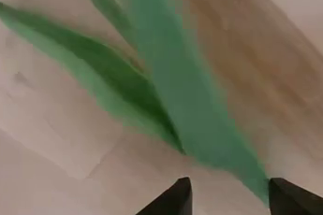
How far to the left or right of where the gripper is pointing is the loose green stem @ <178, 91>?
left 18mm
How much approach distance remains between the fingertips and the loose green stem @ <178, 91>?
about 9mm
